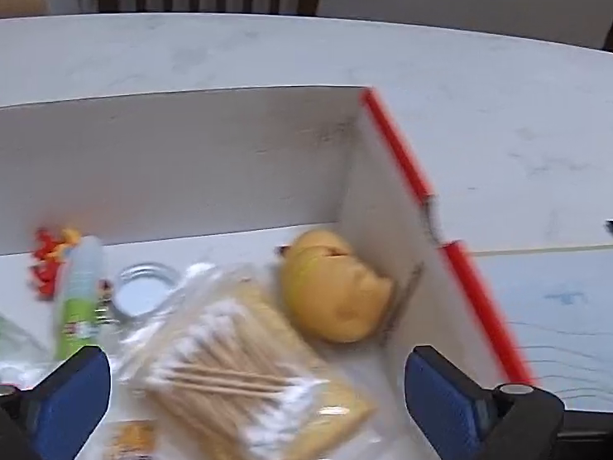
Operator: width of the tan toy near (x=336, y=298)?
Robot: 4.7 centimeters.
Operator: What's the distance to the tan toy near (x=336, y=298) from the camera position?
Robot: 30.1 centimeters.
